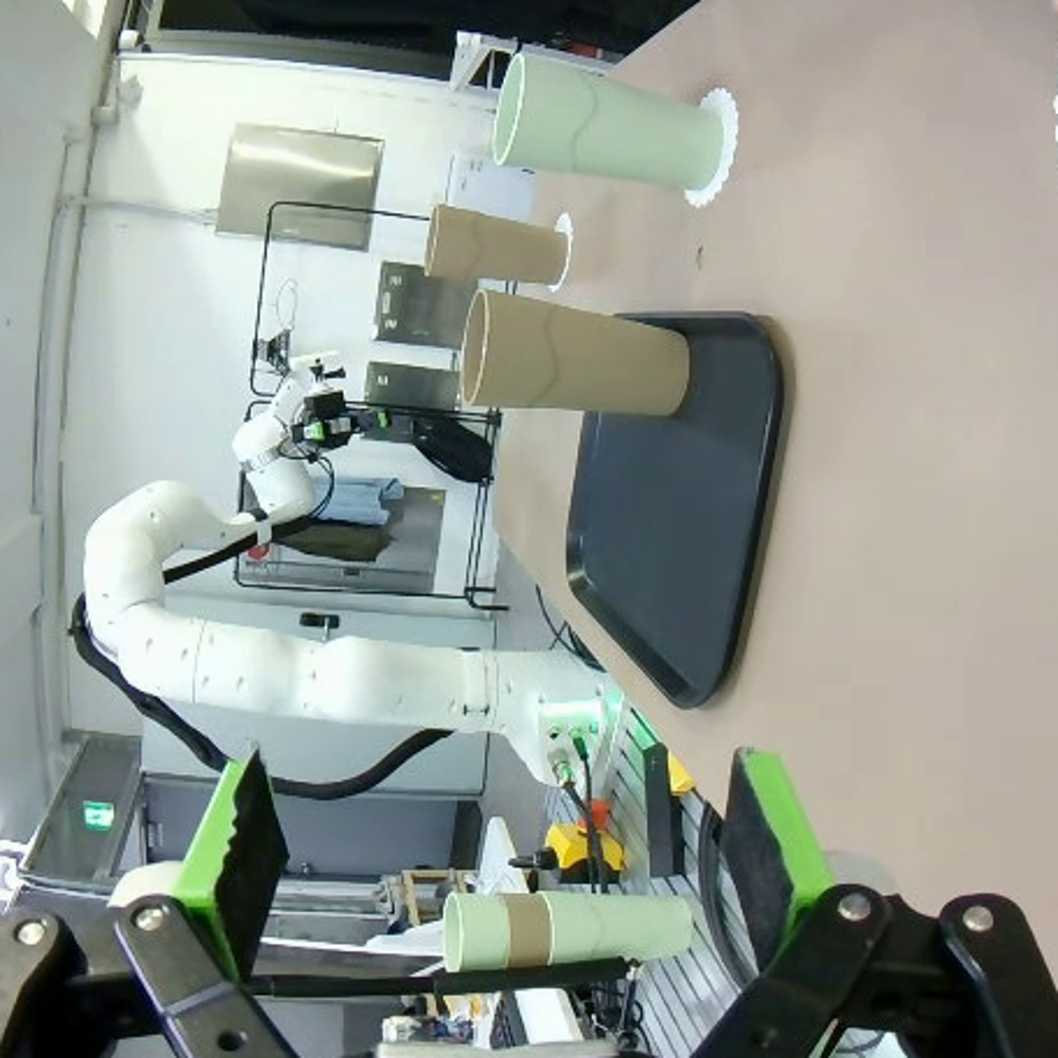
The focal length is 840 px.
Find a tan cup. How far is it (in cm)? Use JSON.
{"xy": [534, 353], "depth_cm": 56.3}
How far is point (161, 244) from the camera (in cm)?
389.9
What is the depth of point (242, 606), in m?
4.315
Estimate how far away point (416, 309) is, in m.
4.159
